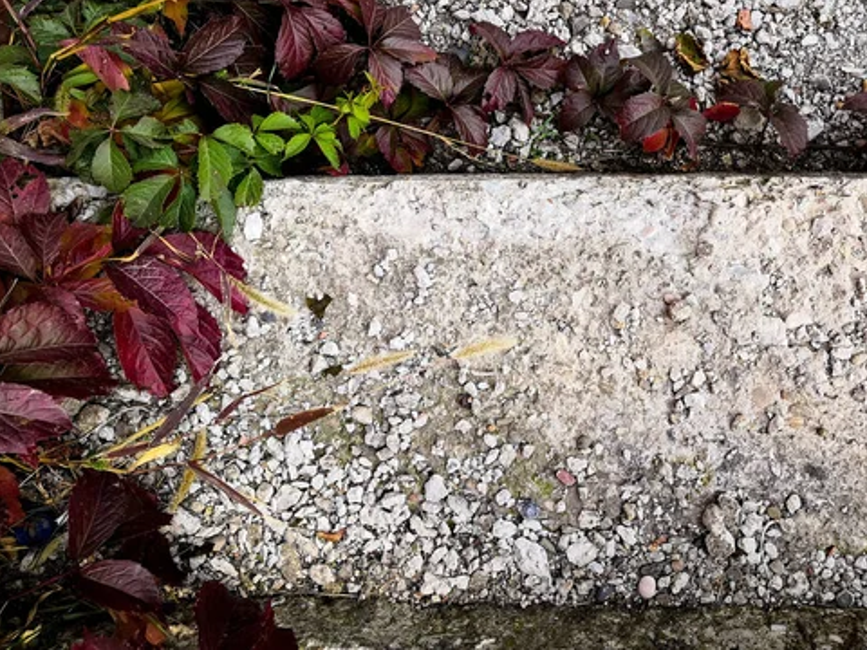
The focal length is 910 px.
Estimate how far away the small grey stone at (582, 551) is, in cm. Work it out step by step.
Edge pixels: (565, 553), (598, 553)
Real size ≈ 2.3 cm
Size in the image = 598 - 565 = 33 px
Distance from the camera = focal length × real size / size in the image = 910 × 2.3 / 33 = 63.4 cm
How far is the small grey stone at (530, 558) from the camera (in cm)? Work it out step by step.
Edge pixels: (517, 539), (549, 578)
Real size ≈ 3.6 cm
Size in the image = √((549 - 517)² + (578 - 539)²) = 50 px
Distance from the camera = focal length × real size / size in the image = 910 × 3.6 / 50 = 65.5 cm
